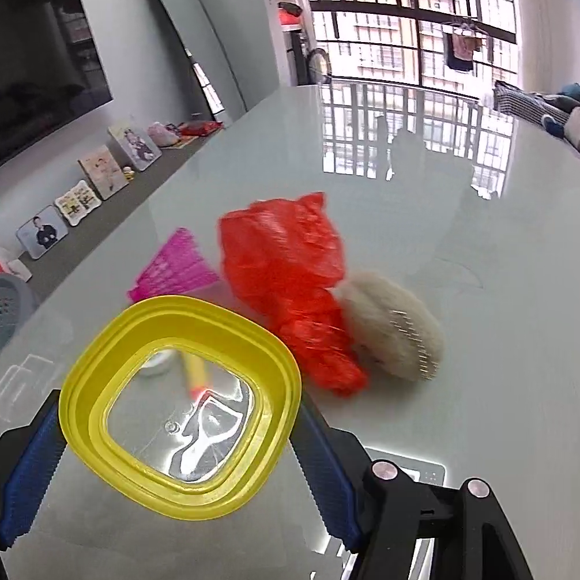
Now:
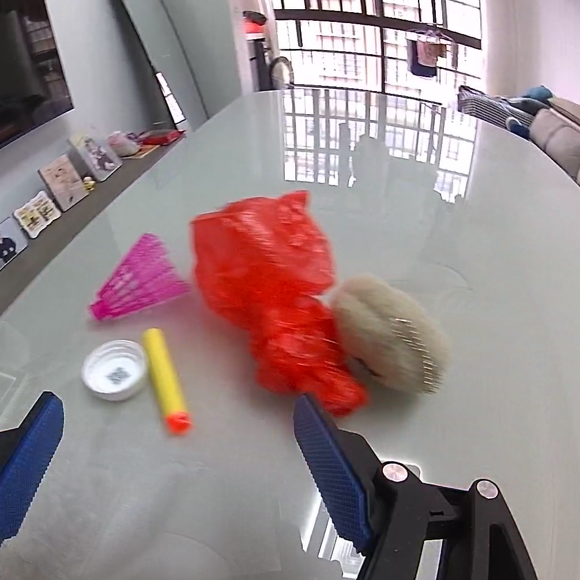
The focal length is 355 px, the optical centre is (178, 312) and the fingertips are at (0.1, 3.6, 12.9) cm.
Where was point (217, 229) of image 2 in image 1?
[240, 227]
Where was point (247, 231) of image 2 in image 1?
[264, 230]
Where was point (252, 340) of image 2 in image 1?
[269, 325]
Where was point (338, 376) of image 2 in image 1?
[343, 360]
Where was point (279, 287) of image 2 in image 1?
[293, 279]
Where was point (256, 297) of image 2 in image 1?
[272, 287]
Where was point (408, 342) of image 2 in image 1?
[404, 332]
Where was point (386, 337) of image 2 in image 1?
[385, 327]
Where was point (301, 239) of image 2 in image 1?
[315, 237]
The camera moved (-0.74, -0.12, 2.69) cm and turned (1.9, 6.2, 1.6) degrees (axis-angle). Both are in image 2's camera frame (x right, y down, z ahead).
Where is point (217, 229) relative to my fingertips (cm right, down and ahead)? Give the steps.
Same point in image 1: (240, 227)
Lens distortion: small
With the camera's turn undone = (240, 227) rotated by (-1.9, -6.2, -1.6) degrees = (199, 239)
Shift in x = 199 - 217 = -18 px
Pixels from centre = 199 - 178 = 21 px
Depth = (focal length * move right - pixels from centre * move ahead) / shift = (355 * (-0.74) - 21 * 2.69) / (-18) = (-262.7 - 56.49) / (-18) = -319.19 / (-18) = 17.7 cm
Right of the camera = (x - centre x) * depth / focal length = (217 - 178) * 17.7 / 355 = 1.9 cm
Down from the camera = (y - centre y) * depth / focal length = (229 - 312) * 17.7 / 355 = -4.1 cm
From the fingertips = (right, down, depth) - fingertips = (1.9, -4.1, 17.7) - (0.1, 3.6, 12.9) = (1.8, -7.7, 4.8) cm
Between the fingers? no
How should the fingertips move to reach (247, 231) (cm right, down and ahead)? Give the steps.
Same point in image 1: (264, 230)
Lens distortion: too large to triangulate
Estimated depth ~ 16.6 cm
Right of the camera = (x - centre x) * depth / focal length = (247 - 178) * 16.6 / 355 = 3.2 cm
Down from the camera = (y - centre y) * depth / focal length = (231 - 312) * 16.6 / 355 = -3.8 cm
From the fingertips = (right, down, depth) - fingertips = (3.2, -3.8, 16.6) - (0.1, 3.6, 12.9) = (3.1, -7.4, 3.7) cm
Between the fingers? no
